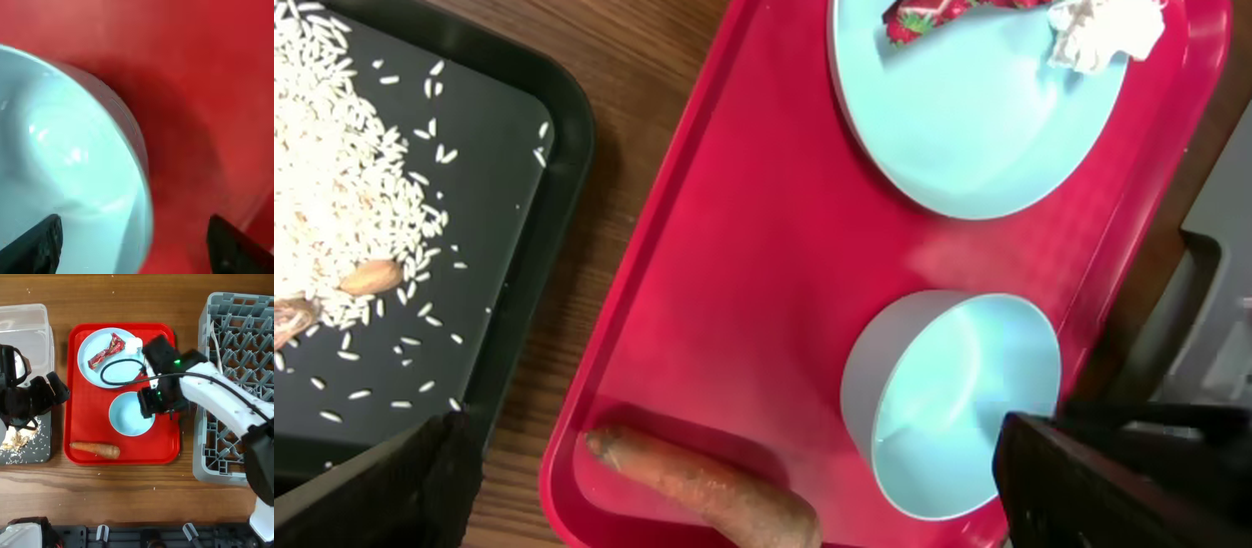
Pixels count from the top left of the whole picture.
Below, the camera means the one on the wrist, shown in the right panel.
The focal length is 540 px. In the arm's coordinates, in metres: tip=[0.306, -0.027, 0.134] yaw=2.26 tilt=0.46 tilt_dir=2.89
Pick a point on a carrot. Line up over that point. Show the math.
Carrot: at (701, 482)
Spot straight below the gripper: (607, 266)
Offset right in the image ~ 0.035 m
Offset up in the image ~ -0.096 m
Image right, in the arm's axes = (cos(yaw), sin(yaw)) = (cos(2.26), sin(2.26)) = (-0.636, 0.772)
Image up, in the arm's axes = (-sin(yaw), cos(yaw)) = (-0.772, -0.636)
Move = offset right * image right + offset up * image up = 0.035 * (-0.636, 0.772) + (-0.096) * (-0.772, -0.636) = (0.052, 0.088) m
New position = tip + move = (0.306, -0.027) + (0.052, 0.088) = (0.358, 0.061) m
Distance to move = sqrt(0.052**2 + 0.088**2) = 0.102 m
Already lined up (within 0.02 m)? 0.102 >= 0.02, so no
